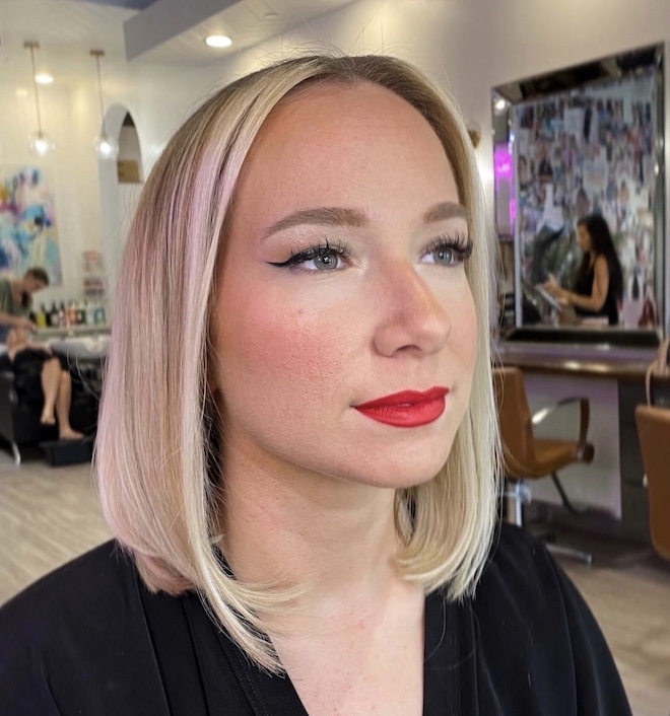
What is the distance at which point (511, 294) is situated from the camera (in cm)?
357

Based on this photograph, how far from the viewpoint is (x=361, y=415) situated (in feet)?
2.22

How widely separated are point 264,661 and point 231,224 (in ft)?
1.39

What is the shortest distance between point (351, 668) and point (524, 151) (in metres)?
3.04

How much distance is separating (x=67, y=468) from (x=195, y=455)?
4.85m

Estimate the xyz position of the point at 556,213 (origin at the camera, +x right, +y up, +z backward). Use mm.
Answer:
(986, 643, -3309)

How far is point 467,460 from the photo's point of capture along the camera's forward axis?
0.94 m

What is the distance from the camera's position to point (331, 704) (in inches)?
29.3

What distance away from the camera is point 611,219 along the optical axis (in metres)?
3.09

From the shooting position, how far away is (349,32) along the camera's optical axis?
12.1 ft

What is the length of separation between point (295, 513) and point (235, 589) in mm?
95

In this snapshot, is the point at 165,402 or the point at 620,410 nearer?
the point at 165,402

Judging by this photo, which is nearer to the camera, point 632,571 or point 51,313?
point 632,571

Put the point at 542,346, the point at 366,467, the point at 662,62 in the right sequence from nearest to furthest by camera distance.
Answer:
the point at 366,467 < the point at 662,62 < the point at 542,346

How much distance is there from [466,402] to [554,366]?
94.1 inches

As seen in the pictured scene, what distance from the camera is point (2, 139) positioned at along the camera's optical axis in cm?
637

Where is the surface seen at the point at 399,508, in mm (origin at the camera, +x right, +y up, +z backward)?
(81, -190, -939)

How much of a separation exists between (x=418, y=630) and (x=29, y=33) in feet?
18.6

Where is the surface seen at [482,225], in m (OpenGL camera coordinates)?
(0.18, 0.16, -0.92)

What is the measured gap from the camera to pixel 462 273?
796 millimetres

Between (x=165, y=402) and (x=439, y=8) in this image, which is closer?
(x=165, y=402)

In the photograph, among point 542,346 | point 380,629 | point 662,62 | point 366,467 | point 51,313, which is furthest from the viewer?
point 51,313

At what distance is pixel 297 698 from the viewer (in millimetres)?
705
